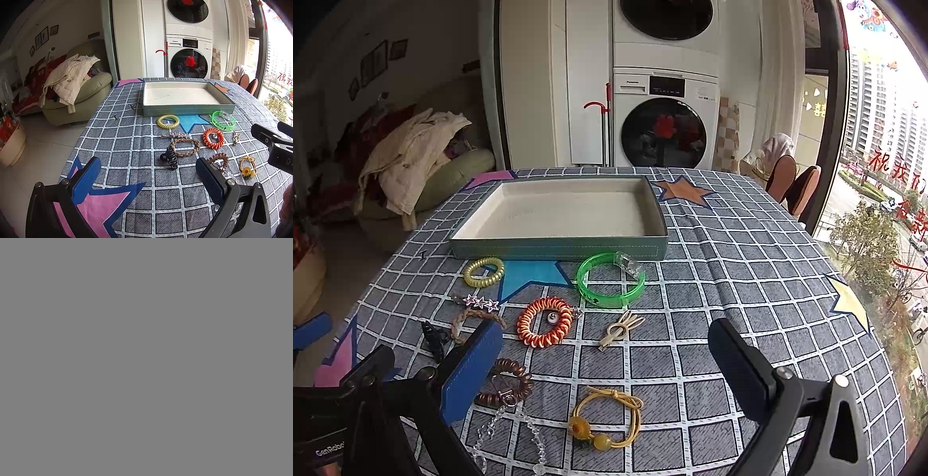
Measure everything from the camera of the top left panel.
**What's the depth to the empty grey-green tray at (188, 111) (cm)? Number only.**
29.3

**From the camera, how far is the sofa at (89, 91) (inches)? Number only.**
35.2

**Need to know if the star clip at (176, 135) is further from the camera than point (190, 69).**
Nope

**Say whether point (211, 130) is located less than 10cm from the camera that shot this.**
Nope

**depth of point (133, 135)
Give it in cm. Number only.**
25.8

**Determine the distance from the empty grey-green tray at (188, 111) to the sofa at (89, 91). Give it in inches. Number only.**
36.1

